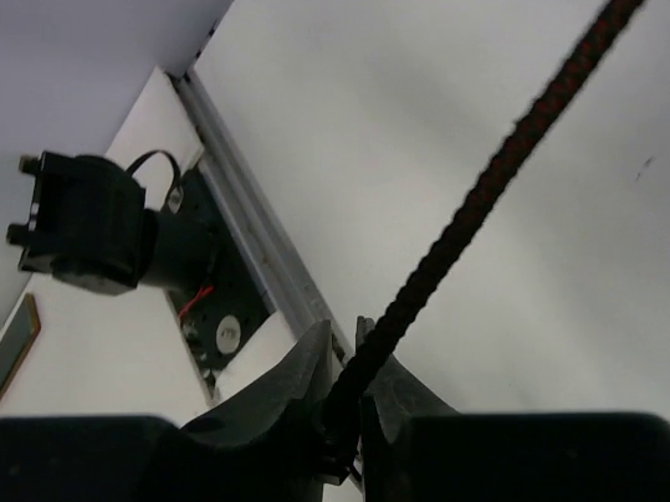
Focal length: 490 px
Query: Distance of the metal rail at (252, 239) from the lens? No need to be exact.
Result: About 16 in.
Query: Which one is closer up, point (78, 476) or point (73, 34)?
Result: Point (78, 476).
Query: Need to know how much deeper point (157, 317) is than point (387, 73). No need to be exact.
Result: About 6 in.
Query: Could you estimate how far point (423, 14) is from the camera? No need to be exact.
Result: About 13 in.
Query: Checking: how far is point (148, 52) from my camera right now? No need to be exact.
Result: About 23 in.
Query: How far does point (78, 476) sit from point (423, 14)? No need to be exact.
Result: About 14 in.
